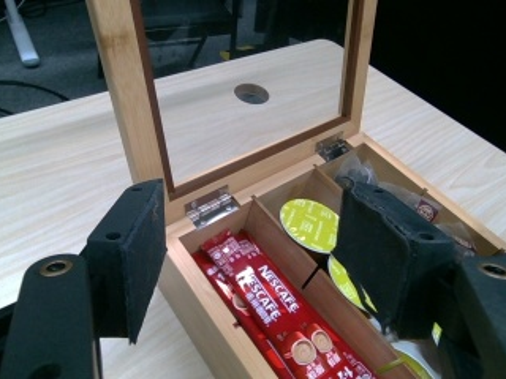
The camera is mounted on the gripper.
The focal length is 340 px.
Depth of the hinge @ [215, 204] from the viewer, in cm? The hinge @ [215, 204] sits about 25.2 centimetres away.
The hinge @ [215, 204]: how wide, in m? Probably around 0.018 metres.
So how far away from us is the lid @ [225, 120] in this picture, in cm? I'd say 24.5 centimetres.
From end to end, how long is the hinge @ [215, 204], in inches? close to 1.4 inches
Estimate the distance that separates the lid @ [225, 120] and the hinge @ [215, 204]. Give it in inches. It's about 2.4 inches.
